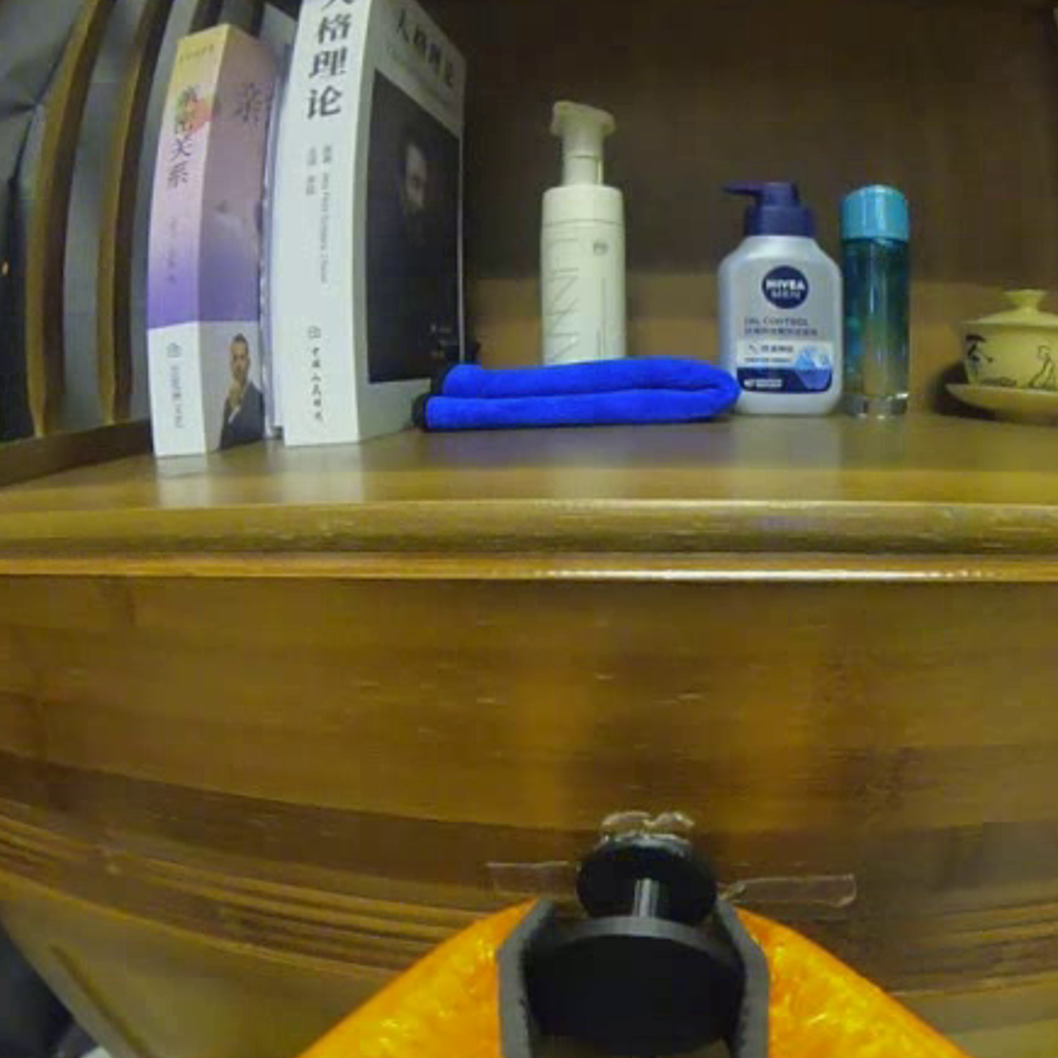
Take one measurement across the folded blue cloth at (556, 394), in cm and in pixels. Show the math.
Physical size ≈ 13.2 cm
Edges: (428, 399), (737, 387)
Size in pixels = √((737 − 428)² + (399 − 387)²) = 309 px
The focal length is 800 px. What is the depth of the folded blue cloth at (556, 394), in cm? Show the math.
Depth = focal length × physical size ÷ size in pixels = 800 × 13.2 ÷ 309 = 34.2 cm
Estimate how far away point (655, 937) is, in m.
0.118
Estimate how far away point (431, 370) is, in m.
0.372
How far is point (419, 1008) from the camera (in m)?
0.102
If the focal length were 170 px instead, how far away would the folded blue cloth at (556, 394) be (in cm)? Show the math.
Depth = focal length × physical size ÷ size in pixels = 170 × 13.2 ÷ 309 = 7.3 cm
